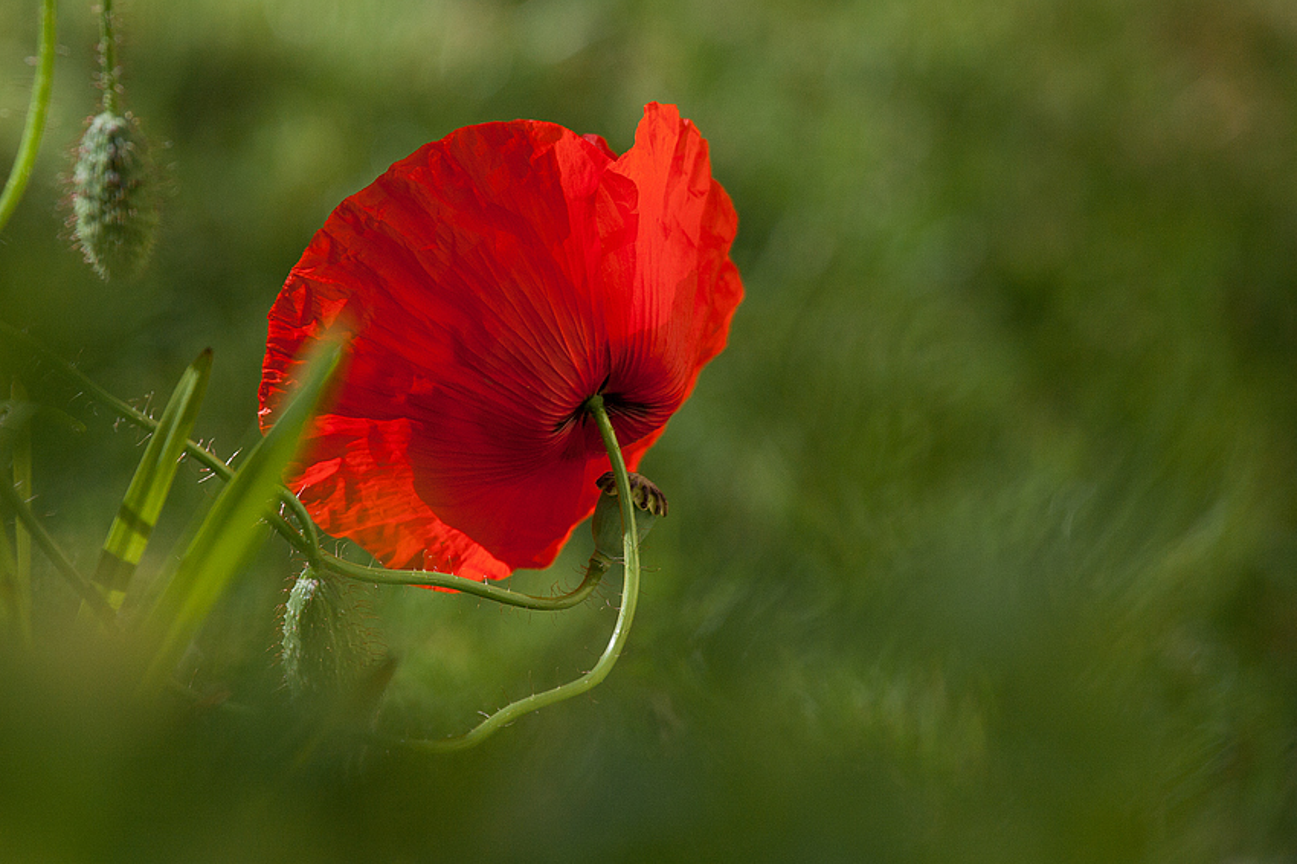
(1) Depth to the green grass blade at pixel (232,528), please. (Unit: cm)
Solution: 13.9 centimetres, roughly.
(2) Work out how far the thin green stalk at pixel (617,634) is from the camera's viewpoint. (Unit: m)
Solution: 0.168 metres, roughly.
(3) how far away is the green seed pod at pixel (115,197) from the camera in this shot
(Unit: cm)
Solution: 18.3 centimetres.
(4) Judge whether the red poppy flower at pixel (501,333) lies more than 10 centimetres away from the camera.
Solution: Yep
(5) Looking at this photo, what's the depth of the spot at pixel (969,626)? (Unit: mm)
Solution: Close to 152 millimetres.
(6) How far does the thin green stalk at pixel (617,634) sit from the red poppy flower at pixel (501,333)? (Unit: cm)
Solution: Around 3.8 centimetres.
